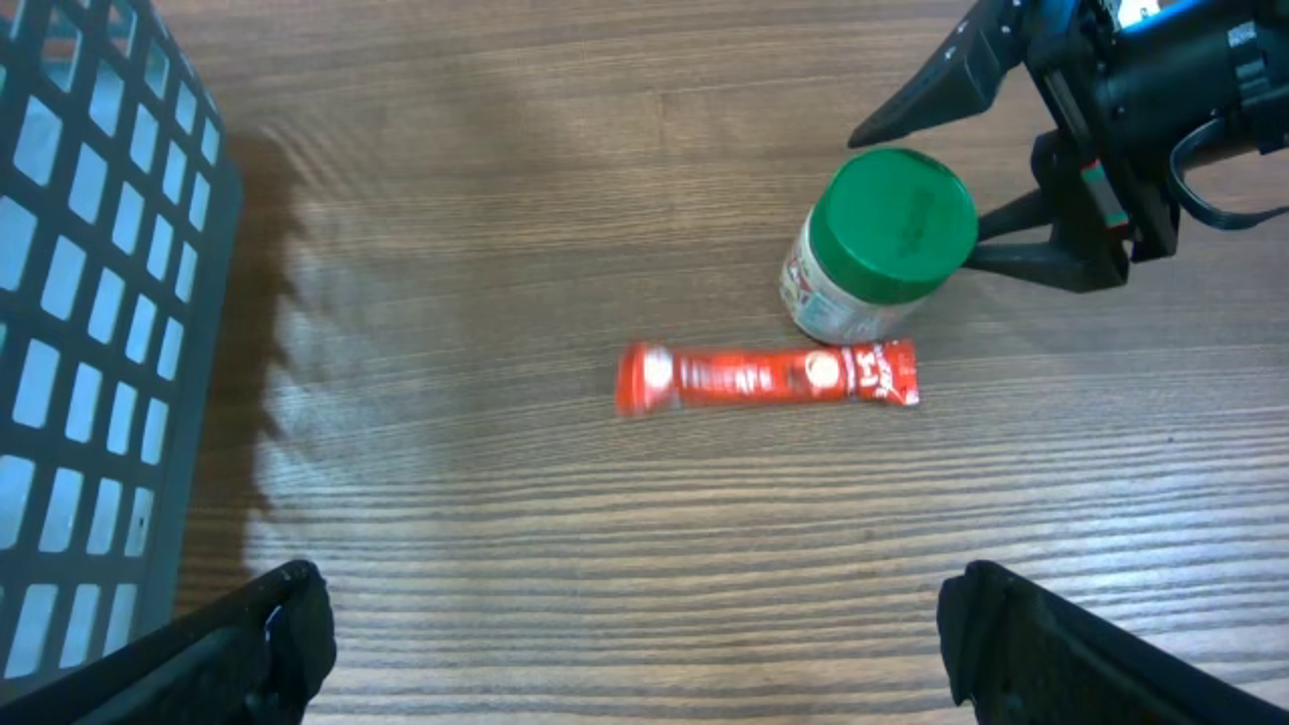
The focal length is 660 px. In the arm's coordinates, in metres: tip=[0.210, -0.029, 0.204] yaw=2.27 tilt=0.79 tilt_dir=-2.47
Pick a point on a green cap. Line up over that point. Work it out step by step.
Green cap: pixel (893, 220)
Where the gripper would land: (626, 592)
Gap right in the image ~ 0.109 m
Gap up in the image ~ 0.150 m
Image right, in the arm's axes = (cos(yaw), sin(yaw)) = (cos(2.27), sin(2.27)) = (-0.644, 0.765)
Image up, in the arm's axes = (-sin(yaw), cos(yaw)) = (-0.765, -0.644)
Move = gap right * image right + gap up * image up = 0.109 * (-0.644, 0.765) + 0.150 * (-0.765, -0.644) = (-0.185, -0.013) m
Target = tip + move = (0.210, -0.029) + (-0.185, -0.013) = (0.025, -0.042) m
Length of the move = sqrt((-0.185)**2 + (-0.013)**2) = 0.185 m
Lined up to begin with (within 0.02 m)? 0.185 >= 0.02, so no
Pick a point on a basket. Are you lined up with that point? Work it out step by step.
Basket: pixel (123, 184)
Where the gripper would land: (626, 592)
Gap right in the image ~ -0.193 m
Gap up in the image ~ 0.143 m
Image right, in the arm's axes = (cos(yaw), sin(yaw)) = (cos(2.27), sin(2.27)) = (-0.644, 0.765)
Image up, in the arm's axes = (-sin(yaw), cos(yaw)) = (-0.765, -0.644)
Move = gap right * image right + gap up * image up = -0.193 * (-0.644, 0.765) + 0.143 * (-0.765, -0.644) = (0.015, -0.240) m
Target = tip + move = (0.210, -0.029) + (0.015, -0.240) = (0.225, -0.269) m
Length of the move = sqrt(0.015**2 + (-0.240)**2) = 0.240 m
Lined up (within 0.02 m)? 0.240 >= 0.02, so no
